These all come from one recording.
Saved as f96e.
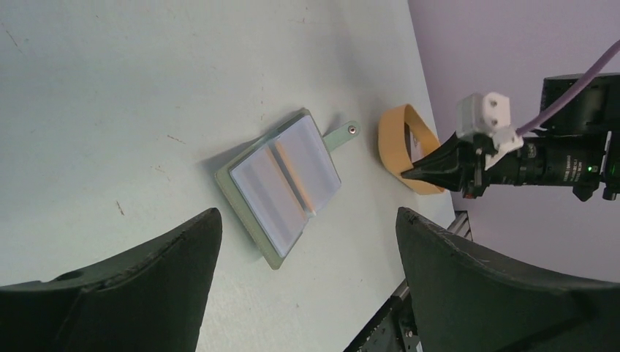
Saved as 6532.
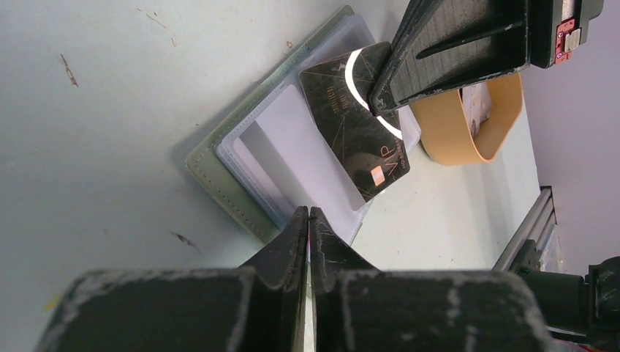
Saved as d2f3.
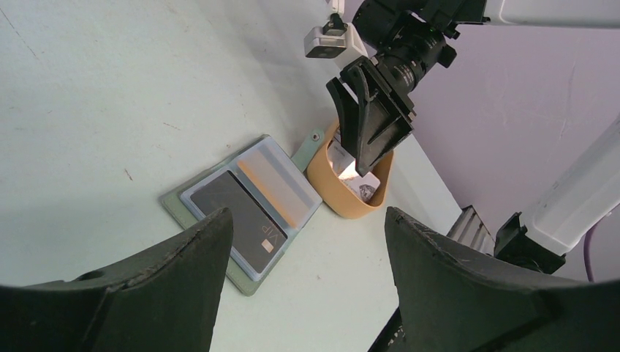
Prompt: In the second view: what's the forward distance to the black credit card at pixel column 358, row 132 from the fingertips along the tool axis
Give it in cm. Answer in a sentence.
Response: The approach-axis offset between the TCP and the black credit card at pixel column 358, row 132 is 5.4 centimetres.

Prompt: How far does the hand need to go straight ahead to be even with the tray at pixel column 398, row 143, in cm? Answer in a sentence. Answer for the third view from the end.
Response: For the fingertips to be even with the tray at pixel column 398, row 143, the arm must advance 22.9 centimetres.

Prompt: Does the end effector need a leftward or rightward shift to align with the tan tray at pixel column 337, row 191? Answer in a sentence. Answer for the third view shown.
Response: Compared with the jaws, the tan tray at pixel column 337, row 191 is off to the right.

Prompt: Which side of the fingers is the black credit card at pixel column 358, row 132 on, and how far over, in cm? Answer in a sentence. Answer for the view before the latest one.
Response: In the left-right direction, the black credit card at pixel column 358, row 132 is displaced from the claw by 2.9 centimetres to the right.

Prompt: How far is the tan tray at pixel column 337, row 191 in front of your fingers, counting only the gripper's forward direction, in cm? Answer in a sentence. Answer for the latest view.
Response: The approach depth from the fingertips to the tan tray at pixel column 337, row 191 is about 13.4 centimetres.

